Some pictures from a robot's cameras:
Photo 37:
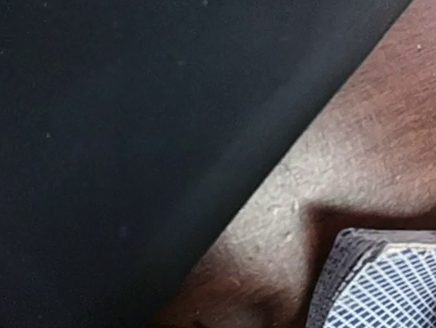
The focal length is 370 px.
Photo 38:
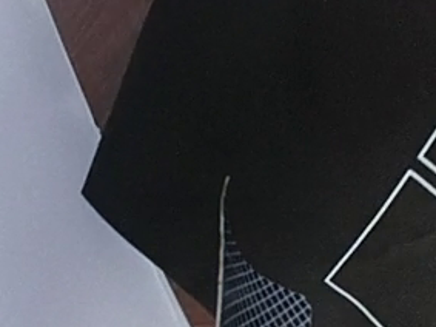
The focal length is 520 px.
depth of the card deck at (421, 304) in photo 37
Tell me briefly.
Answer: About 0.097 m from the camera.
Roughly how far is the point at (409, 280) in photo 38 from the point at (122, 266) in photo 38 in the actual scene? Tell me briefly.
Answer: I get 0.237 m.
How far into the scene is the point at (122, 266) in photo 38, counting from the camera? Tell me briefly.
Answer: The point at (122, 266) in photo 38 sits about 0.383 m away.
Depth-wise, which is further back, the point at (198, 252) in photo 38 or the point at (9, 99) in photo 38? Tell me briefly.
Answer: It's the point at (9, 99) in photo 38.
